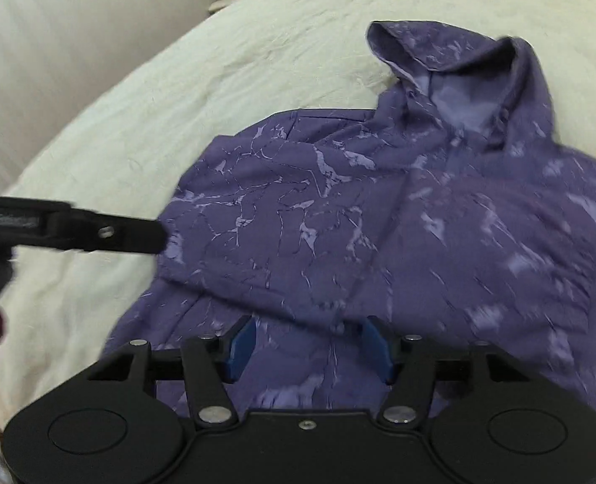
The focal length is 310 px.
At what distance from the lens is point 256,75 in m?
0.404

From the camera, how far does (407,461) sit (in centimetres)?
4.5

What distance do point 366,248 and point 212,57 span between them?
19.99 inches

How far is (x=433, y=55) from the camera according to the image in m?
0.283

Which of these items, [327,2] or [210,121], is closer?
[210,121]

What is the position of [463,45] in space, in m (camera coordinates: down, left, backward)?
(-0.230, -0.185, -0.270)

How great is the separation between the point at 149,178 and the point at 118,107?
0.308 m

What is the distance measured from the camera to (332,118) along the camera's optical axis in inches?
11.29

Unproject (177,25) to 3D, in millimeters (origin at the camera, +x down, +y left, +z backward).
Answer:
(-1127, 633, -1248)

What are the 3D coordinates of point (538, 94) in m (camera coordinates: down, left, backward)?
(-0.150, -0.229, -0.211)

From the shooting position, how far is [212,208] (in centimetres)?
26.6

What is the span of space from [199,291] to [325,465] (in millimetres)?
197

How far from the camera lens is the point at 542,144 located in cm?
19.2

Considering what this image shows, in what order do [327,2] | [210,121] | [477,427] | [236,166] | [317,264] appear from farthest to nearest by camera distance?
1. [327,2]
2. [210,121]
3. [236,166]
4. [317,264]
5. [477,427]

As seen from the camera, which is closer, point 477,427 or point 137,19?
point 477,427

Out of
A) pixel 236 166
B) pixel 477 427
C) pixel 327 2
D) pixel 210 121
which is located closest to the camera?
pixel 477 427

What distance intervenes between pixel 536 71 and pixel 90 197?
56.2 cm

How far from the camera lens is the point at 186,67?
511 millimetres

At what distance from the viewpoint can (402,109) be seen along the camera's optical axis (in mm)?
270

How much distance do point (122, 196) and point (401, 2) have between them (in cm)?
59.8

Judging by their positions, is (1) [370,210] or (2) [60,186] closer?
(1) [370,210]

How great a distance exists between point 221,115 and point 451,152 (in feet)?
0.895

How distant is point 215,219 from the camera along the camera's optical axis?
0.844 feet
